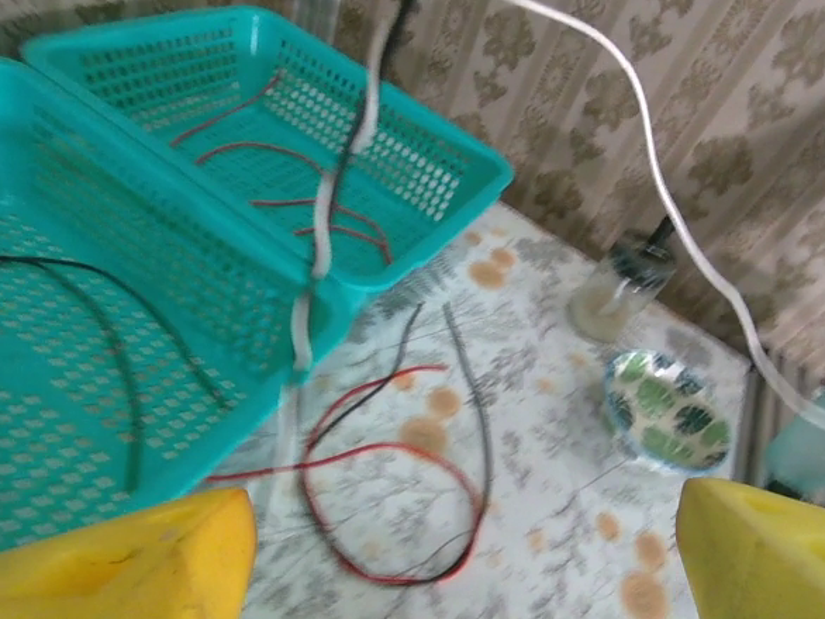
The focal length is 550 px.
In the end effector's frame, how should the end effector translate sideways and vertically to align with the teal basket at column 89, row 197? 283 millimetres left, then 32 millimetres down
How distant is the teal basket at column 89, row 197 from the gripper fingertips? ~444 millimetres
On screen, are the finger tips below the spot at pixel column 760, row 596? no
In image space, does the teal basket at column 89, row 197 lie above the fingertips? yes
